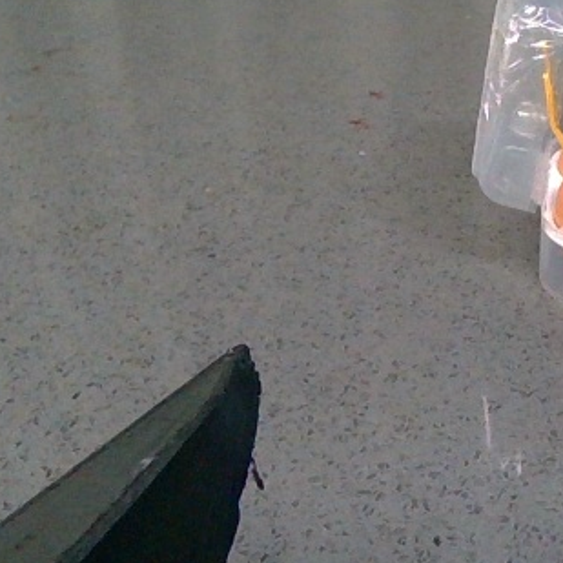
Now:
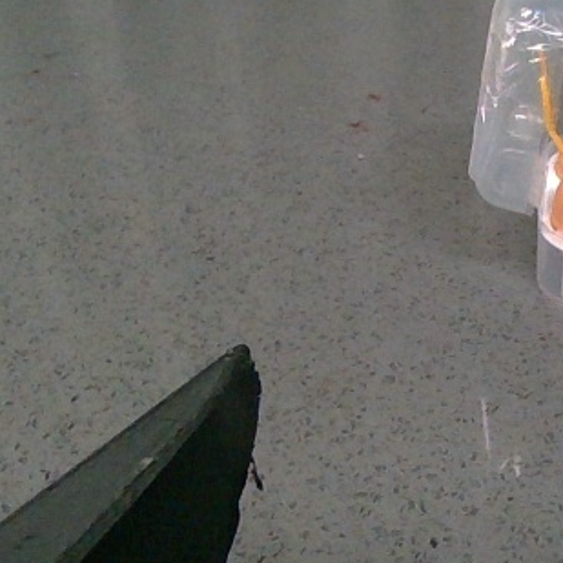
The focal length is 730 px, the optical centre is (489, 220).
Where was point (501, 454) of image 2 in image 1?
[505, 452]
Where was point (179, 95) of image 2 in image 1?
[180, 92]
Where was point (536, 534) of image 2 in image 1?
[540, 533]
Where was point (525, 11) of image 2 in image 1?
[529, 8]
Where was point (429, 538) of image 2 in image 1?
[432, 536]
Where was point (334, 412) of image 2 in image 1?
[336, 410]
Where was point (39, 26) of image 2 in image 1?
[39, 22]
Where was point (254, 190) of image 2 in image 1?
[255, 187]
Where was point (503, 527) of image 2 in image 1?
[507, 525]
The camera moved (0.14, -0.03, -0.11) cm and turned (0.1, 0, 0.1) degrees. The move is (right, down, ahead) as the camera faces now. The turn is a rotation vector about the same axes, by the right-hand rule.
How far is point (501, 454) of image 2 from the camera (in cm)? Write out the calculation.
Match in image 1: (505, 452)
Lens distortion: small
Corrected for the turn = (505, 452) rotated by (-0.1, 0, -0.1) degrees = (505, 453)
Shift in x = 505 − 501 = 4 px, too small to triangulate
Depth by eye ≈ 25.7 cm
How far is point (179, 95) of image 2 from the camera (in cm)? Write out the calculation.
Match in image 1: (180, 92)
Lens distortion: small
Corrected for the turn = (180, 92) rotated by (-0.1, 0, -0.1) degrees = (180, 94)
Shift in x = 180 − 179 = 1 px, too small to triangulate
Depth by eye ≈ 50.0 cm
